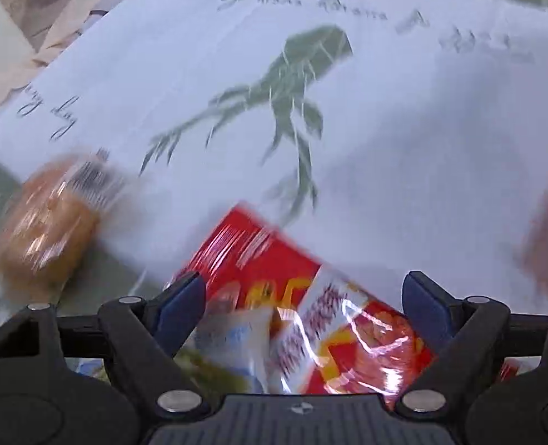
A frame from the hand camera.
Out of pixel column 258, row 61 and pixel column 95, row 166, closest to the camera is pixel column 95, row 166.
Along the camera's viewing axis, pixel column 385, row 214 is 0.183 m out.
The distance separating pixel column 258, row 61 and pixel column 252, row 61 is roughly 0.005 m.
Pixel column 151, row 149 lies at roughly 0.244 m from the camera.
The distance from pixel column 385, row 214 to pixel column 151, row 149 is 0.145 m.
